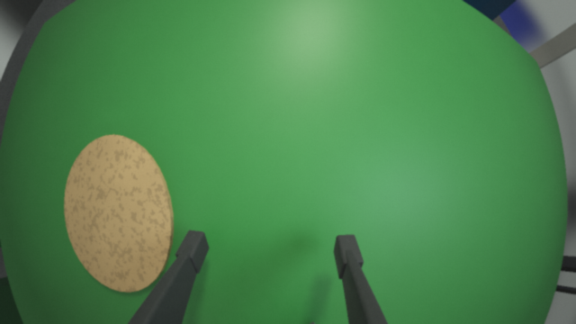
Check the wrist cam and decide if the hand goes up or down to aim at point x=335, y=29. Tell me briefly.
Looks like up.
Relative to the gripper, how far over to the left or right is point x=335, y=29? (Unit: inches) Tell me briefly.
1.7 inches right, roughly.
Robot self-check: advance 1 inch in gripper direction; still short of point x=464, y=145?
Yes.
